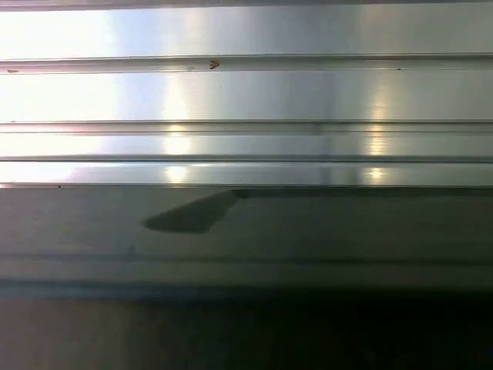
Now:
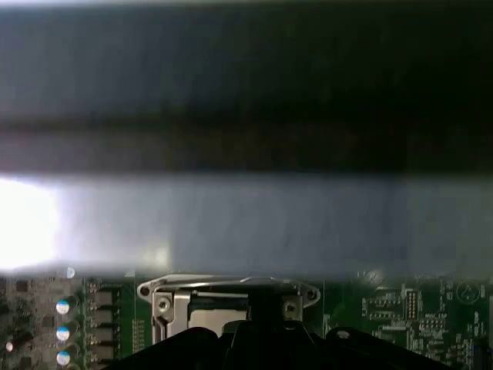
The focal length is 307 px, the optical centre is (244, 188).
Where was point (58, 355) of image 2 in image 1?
out of view
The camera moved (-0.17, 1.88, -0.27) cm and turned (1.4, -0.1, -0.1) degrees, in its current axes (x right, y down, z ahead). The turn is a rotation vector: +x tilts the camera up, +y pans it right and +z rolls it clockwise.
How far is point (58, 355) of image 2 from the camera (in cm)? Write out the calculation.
In image 1: out of view, so can't triangulate
Depth by eye ≈ 16.9 cm
